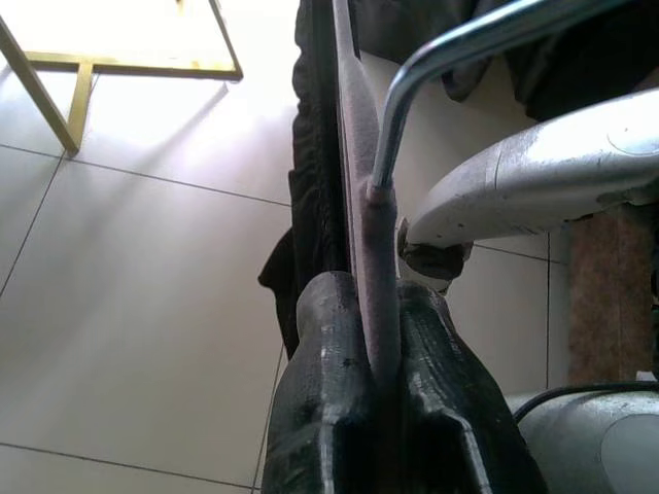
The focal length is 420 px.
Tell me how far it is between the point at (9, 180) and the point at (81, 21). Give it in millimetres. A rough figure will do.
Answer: About 451 mm
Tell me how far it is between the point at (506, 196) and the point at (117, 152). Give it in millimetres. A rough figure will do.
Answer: About 903 mm
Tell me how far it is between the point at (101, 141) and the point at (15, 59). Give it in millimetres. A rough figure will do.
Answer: About 291 mm
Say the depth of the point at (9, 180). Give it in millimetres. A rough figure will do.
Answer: About 925 mm
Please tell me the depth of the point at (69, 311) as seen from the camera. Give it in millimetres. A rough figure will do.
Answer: About 876 mm
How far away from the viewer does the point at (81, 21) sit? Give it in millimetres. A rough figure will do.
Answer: About 1045 mm
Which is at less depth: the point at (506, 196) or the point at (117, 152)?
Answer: The point at (506, 196)
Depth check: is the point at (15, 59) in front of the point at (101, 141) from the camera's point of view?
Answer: Yes
